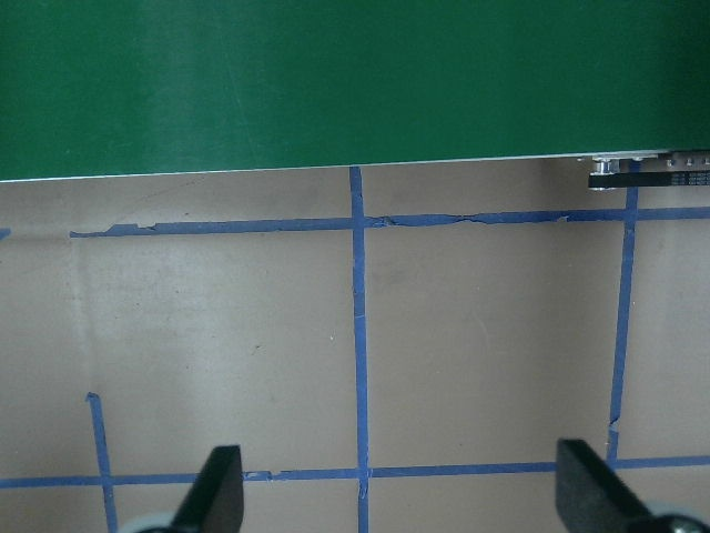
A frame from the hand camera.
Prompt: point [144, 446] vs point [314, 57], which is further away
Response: Point [144, 446]

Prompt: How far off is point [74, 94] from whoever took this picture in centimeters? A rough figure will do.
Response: Approximately 36 cm

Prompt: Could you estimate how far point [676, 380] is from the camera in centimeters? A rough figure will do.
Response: Approximately 48 cm

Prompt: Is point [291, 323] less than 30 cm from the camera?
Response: No

